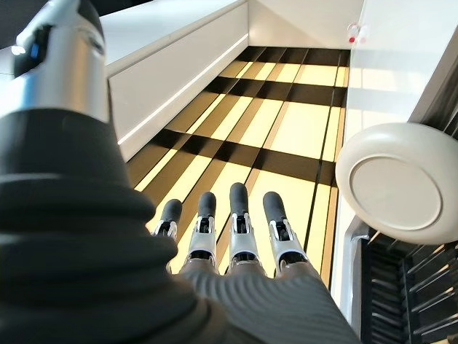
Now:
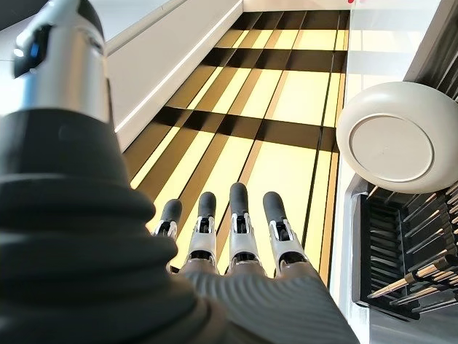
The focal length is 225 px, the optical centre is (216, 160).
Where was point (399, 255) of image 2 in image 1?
[403, 313]
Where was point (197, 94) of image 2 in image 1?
[197, 119]
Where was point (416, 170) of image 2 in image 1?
[423, 219]
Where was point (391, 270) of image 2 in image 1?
[394, 330]
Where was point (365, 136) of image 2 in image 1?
[367, 177]
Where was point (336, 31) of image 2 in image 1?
[336, 68]
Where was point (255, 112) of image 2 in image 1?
[253, 141]
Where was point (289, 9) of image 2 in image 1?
[292, 45]
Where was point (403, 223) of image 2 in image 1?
[408, 275]
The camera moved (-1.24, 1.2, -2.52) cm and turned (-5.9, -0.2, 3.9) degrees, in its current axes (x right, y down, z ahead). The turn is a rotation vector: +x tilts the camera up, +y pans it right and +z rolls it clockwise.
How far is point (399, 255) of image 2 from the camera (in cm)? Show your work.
In image 1: (403, 313)
Lens distortion: too large to triangulate
Depth ≈ 37.5 cm
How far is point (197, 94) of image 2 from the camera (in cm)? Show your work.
In image 1: (197, 119)
Lens distortion: small
With the camera's turn undone = (197, 119) rotated by (5.9, 0.2, -3.9) degrees = (194, 96)
Disparity in x = 194 − 197 = -3 px, too small to triangulate
Depth ≈ 112.5 cm
